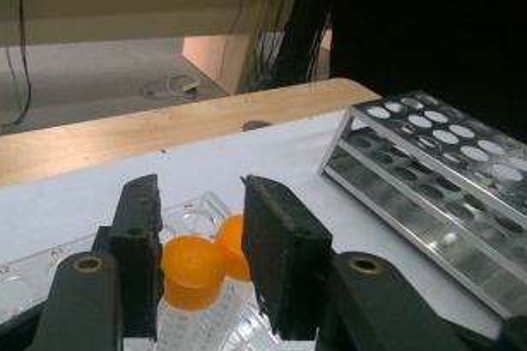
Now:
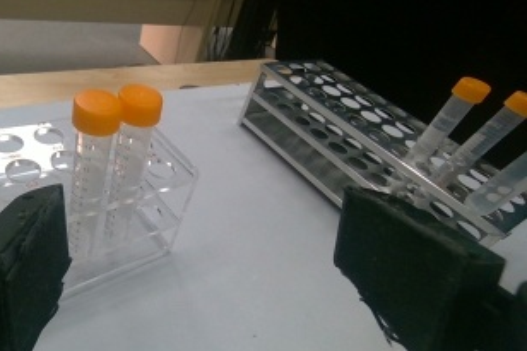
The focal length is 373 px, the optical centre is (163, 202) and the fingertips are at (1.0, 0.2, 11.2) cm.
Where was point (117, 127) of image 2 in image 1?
[218, 293]
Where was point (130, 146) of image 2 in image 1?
[231, 295]
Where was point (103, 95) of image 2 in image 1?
[197, 248]
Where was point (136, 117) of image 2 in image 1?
[237, 268]
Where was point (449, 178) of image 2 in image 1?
out of view
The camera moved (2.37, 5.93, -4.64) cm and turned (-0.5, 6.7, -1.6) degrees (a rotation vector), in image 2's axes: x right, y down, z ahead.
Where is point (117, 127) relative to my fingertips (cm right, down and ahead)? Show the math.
Same point in image 1: (218, 293)
Lens distortion: small
Corrected for the turn = (218, 293) rotated by (0.5, -6.7, 1.6) degrees = (171, 290)
Shift in y = 290 - 127 = 163 px
Pixels from centre = 290 - 202 = 88 px
Depth = (focal length * move down - pixels from centre * move ahead) / shift = (373 * 5.93 - 88 * (-4.64)) / 163 = (2211.89 - (-408.32)) / 163 = 2620.21 / 163 = 16.1 cm
Right of the camera = (x - centre x) * depth / focal length = (117 - 163) * 16.1 / 373 = -2.0 cm
Down from the camera = (y - centre y) * depth / focal length = (127 - 202) * 16.1 / 373 = -3.2 cm
Offset = (right, down, depth) - fingertips = (-2.0, -3.2, 16.1) - (1.0, 0.2, 11.2) = (-3.0, -3.4, 4.9) cm
Would closing now pinch that exact spot? no
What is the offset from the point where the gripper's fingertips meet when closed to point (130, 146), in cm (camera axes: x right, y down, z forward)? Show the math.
Same point in image 1: (231, 295)
Lens distortion: small
Corrected for the turn = (231, 295) rotated by (0.5, -6.7, 1.6) degrees = (184, 292)
Shift in y = 292 - 146 = 146 px
Pixels from centre = 292 - 202 = 90 px
Depth = (focal length * move down - pixels from centre * move ahead) / shift = (373 * 5.93 - 90 * (-4.64)) / 146 = (2211.89 - (-417.6)) / 146 = 2629.49 / 146 = 18.0 cm
Right of the camera = (x - centre x) * depth / focal length = (130 - 163) * 18.0 / 373 = -1.6 cm
Down from the camera = (y - centre y) * depth / focal length = (146 - 202) * 18.0 / 373 = -2.7 cm
Offset = (right, down, depth) - fingertips = (-1.6, -2.7, 18.0) - (1.0, 0.2, 11.2) = (-2.6, -2.9, 6.8) cm
Would closing now pinch that exact spot? no
